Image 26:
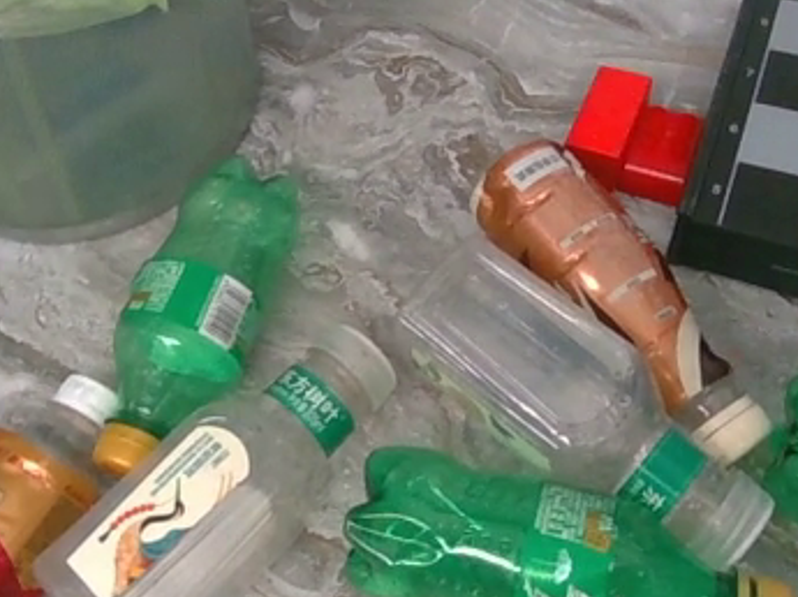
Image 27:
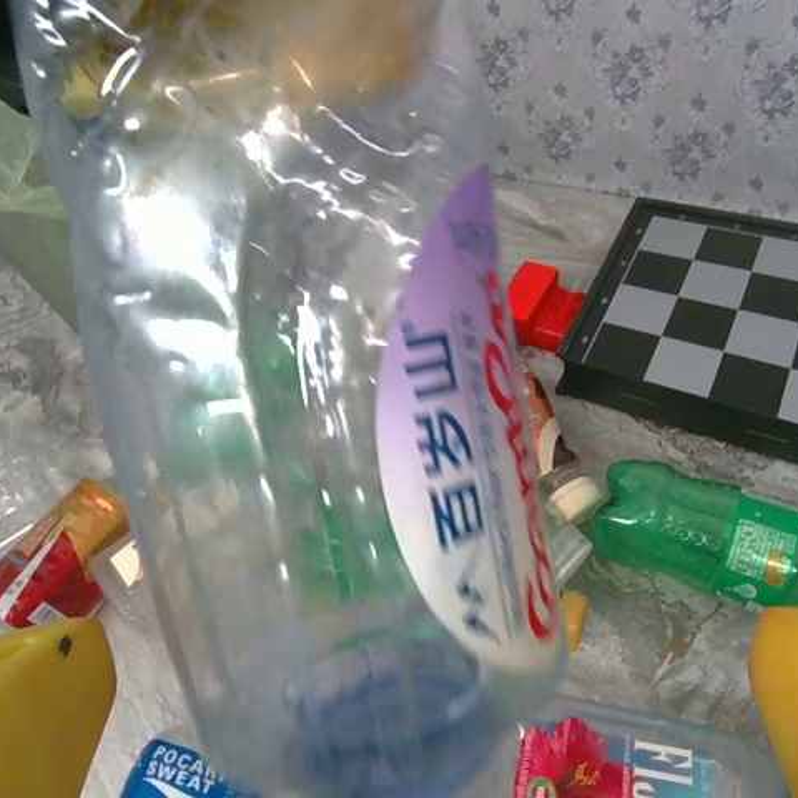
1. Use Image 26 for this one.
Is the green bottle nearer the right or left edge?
right
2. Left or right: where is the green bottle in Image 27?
right
